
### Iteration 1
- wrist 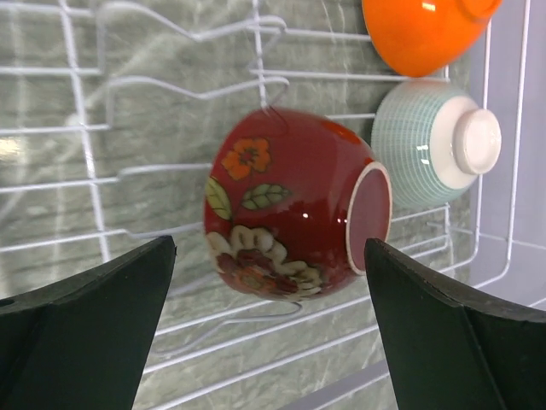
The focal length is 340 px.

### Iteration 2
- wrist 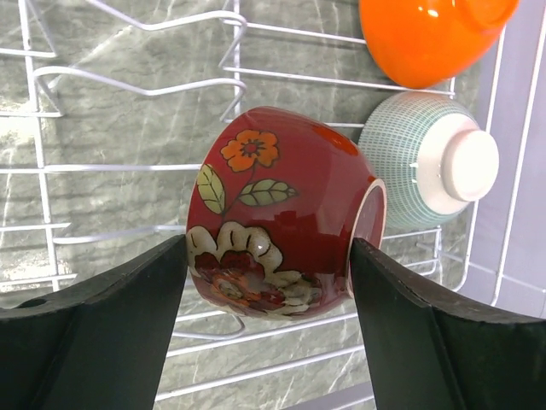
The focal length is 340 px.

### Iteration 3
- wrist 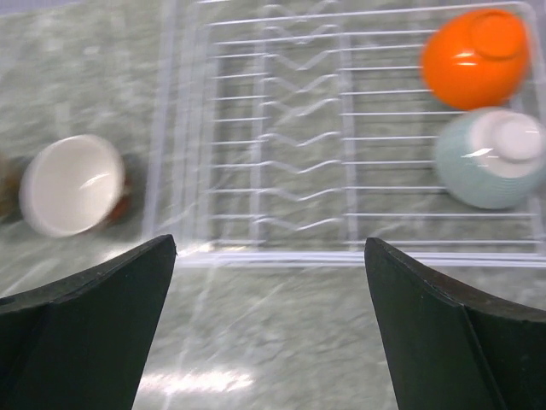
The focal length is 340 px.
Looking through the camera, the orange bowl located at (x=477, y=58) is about 34.0 cm away.
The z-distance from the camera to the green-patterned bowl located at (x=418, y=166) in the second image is 22.6 cm.
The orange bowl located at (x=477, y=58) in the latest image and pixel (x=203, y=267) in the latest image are 37.5 cm apart.
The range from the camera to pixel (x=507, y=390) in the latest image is 6.0 cm.
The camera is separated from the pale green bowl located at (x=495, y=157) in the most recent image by 31.7 cm.
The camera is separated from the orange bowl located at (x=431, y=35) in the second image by 21.4 cm.
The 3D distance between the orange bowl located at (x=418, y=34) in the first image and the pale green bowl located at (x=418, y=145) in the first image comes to 8.0 cm.
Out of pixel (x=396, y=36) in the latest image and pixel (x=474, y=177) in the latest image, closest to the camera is pixel (x=474, y=177) in the latest image.
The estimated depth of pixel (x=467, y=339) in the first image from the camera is 6.7 cm.
